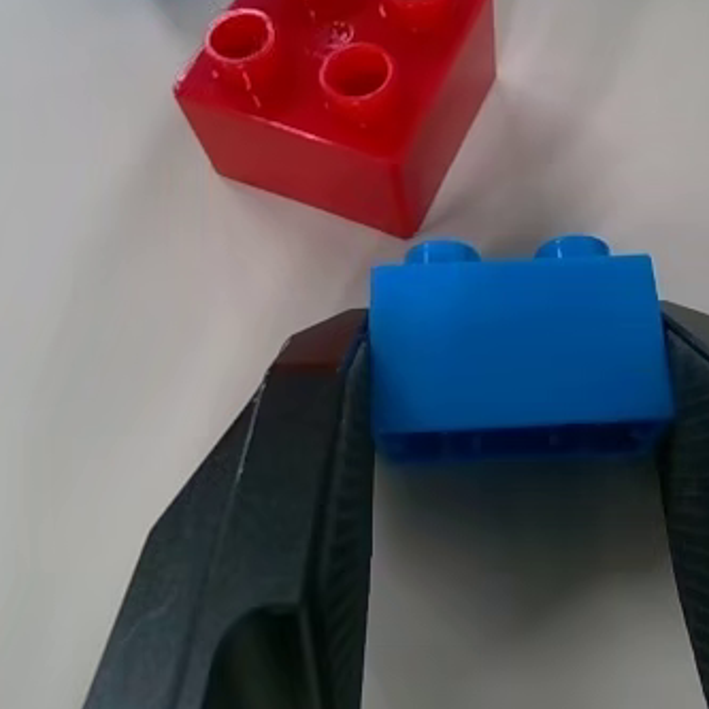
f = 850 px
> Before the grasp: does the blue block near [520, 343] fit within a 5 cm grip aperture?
yes
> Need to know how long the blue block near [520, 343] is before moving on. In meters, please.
approximately 0.030 m
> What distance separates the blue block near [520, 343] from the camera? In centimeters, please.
approximately 8.6 cm
